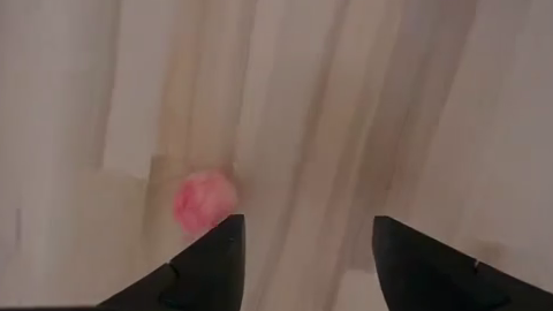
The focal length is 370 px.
From the camera's point of view, is pixel 462,248 or pixel 226,235 farther away?
Pixel 462,248.

quick q: pixel 129,52 under 8.4 inches from the cam? Return a boolean.
True

Please verify whether the lens is less than 10 inches from pixel 441,19. Return a boolean.
True

How far back from the lens is pixel 143,136? (in inches) No need to be exact.
Approx. 7 inches.

